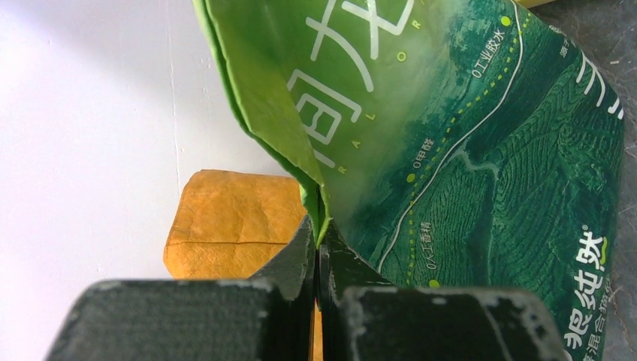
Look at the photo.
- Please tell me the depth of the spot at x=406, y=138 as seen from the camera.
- approximately 6.4 in
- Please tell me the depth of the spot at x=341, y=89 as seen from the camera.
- approximately 6.0 in
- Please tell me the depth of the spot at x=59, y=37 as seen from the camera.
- approximately 18.7 in
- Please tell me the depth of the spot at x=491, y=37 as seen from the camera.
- approximately 6.2 in
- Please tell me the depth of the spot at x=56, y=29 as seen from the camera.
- approximately 18.7 in
